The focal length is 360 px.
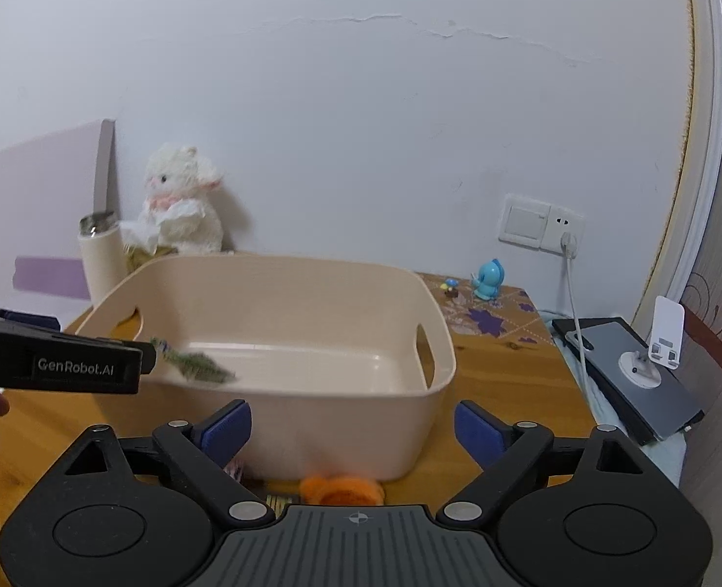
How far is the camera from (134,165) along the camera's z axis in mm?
622

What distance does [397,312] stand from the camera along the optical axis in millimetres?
395

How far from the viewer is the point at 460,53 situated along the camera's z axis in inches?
19.64

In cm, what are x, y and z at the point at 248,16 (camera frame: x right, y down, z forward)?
(-19.4, -49.6, 48.5)

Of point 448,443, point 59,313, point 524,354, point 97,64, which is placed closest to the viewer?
point 448,443

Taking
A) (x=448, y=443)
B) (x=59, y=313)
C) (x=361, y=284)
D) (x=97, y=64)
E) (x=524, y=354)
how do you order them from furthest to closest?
(x=59, y=313)
(x=97, y=64)
(x=524, y=354)
(x=361, y=284)
(x=448, y=443)

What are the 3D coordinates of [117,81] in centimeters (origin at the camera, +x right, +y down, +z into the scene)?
(-49.6, -45.2, 53.4)

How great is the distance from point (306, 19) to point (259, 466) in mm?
648

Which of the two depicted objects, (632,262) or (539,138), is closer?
(539,138)

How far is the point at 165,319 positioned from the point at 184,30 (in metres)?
0.551

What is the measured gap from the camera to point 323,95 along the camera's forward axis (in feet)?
1.816

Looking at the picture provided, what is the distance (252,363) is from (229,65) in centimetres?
52.2

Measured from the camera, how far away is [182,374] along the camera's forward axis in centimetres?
35.4

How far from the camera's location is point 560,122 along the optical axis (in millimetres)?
528

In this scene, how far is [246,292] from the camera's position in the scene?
1.299ft

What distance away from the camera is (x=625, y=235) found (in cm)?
60.1

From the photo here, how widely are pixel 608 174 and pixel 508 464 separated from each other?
708 millimetres

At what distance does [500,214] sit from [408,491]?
0.513m

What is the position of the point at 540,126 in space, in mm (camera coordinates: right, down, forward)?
(314, -299, 538)

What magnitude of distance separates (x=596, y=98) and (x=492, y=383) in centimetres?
55.0

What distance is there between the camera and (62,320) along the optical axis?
664 millimetres

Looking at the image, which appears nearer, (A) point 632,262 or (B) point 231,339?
(B) point 231,339

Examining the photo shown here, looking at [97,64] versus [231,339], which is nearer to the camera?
[231,339]
